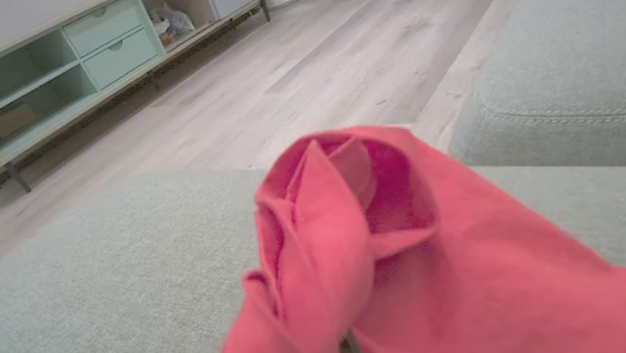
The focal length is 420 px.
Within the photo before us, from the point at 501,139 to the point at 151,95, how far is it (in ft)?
7.330

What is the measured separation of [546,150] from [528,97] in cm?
5.6

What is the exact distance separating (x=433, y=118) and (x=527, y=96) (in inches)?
30.09

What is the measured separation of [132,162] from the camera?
1.590 m

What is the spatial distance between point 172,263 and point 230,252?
1.76 inches

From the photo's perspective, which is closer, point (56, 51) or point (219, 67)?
point (56, 51)

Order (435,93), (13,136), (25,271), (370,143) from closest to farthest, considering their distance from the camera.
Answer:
(370,143) < (25,271) < (435,93) < (13,136)

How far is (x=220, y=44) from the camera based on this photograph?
113.14 inches

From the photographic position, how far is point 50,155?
2.046 m

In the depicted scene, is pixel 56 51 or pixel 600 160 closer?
pixel 600 160

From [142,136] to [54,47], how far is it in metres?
0.572

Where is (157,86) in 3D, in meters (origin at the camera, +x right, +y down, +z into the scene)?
(-0.874, -0.500, 2.437)

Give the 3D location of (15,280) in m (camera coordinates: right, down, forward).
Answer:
(-0.265, 0.090, 0.348)

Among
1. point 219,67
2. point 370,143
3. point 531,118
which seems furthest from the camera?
point 219,67

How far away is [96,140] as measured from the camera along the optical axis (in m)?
1.996

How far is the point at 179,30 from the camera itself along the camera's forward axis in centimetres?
254.2

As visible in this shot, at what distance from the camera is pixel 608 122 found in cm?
37.2

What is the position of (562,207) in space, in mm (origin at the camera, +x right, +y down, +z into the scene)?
(136, 17, 237)

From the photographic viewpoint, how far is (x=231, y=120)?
1639 mm

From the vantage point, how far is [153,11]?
8.202 feet

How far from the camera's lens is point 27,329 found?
27.0 centimetres

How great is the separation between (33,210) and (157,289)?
158.7cm

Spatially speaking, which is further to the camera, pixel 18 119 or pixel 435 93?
pixel 18 119
